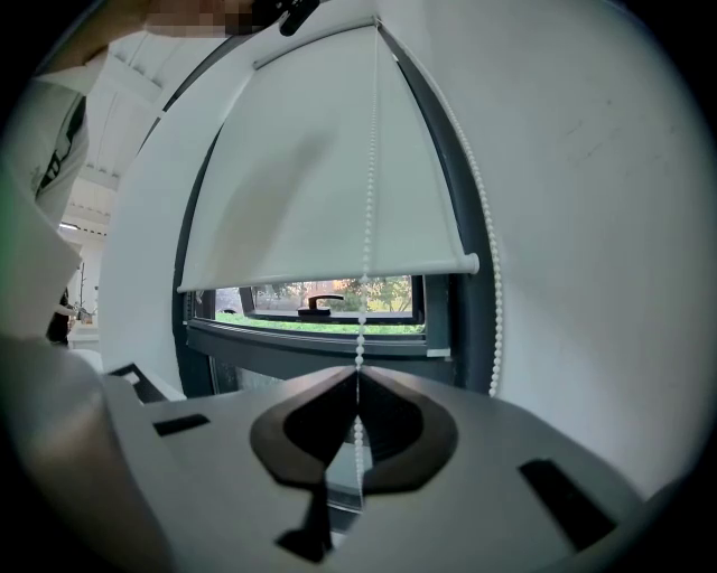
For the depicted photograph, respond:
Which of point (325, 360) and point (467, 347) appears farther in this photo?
point (325, 360)

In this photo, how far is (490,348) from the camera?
16.4cm

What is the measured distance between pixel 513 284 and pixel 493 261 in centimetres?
4.6

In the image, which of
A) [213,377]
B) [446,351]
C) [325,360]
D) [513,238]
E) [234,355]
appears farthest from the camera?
[213,377]

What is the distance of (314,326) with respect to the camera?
1.724 ft

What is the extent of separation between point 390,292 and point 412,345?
258 mm

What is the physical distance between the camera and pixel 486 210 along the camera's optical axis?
0.173m

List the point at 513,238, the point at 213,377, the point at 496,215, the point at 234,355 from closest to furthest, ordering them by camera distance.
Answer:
the point at 513,238 < the point at 496,215 < the point at 234,355 < the point at 213,377

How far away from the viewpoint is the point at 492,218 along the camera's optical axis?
0.536ft

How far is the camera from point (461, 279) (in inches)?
7.94

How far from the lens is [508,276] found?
0.145 meters

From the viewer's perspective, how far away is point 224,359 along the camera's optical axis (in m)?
0.335

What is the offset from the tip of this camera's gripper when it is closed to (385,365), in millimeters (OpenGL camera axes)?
(47, -75, -139)

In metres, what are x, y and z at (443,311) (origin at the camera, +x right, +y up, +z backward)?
(0.115, -0.040, -0.217)

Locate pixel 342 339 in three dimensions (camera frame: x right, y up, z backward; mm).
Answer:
(-29, -92, -265)

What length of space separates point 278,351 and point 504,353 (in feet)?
1.156

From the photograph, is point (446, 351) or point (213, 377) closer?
point (446, 351)

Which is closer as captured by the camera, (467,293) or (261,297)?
(467,293)

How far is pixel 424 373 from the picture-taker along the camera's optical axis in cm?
23.0

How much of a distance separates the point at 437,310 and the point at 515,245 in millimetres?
126

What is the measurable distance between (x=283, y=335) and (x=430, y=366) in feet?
0.846

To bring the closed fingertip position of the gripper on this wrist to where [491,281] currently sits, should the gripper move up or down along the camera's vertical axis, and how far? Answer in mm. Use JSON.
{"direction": "up", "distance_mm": 55}

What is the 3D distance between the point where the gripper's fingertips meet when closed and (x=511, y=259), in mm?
180

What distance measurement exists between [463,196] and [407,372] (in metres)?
0.264

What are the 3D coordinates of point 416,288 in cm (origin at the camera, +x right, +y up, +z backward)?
(15.0, -1.4, -43.7)

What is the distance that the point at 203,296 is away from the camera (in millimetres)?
451

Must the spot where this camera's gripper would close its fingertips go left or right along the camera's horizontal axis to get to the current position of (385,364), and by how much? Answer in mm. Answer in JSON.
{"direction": "right", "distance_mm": 47}
